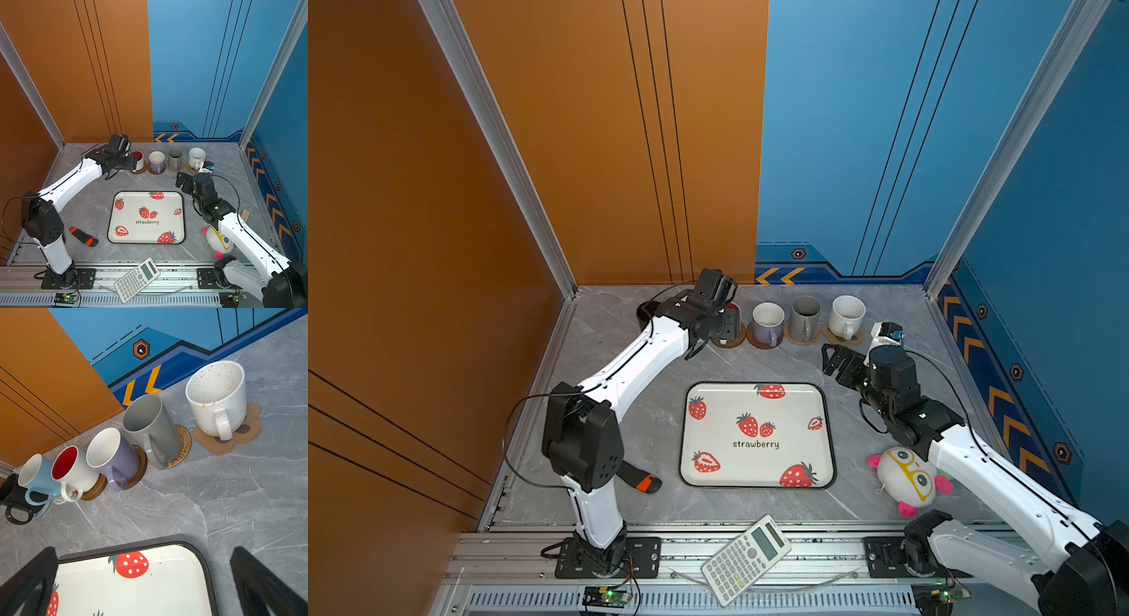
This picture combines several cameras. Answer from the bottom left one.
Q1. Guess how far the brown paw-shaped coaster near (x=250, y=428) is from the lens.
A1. About 0.319 meters.

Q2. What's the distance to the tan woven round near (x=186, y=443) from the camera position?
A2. About 0.369 meters.

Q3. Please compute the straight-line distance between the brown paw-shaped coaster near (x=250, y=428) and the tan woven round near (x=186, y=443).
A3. Just about 0.118 meters.

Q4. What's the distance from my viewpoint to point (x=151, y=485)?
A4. About 0.369 meters from the camera.

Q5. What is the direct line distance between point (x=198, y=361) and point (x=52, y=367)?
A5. I'd say 0.395 meters.

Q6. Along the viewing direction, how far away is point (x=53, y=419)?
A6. Close to 0.574 meters.

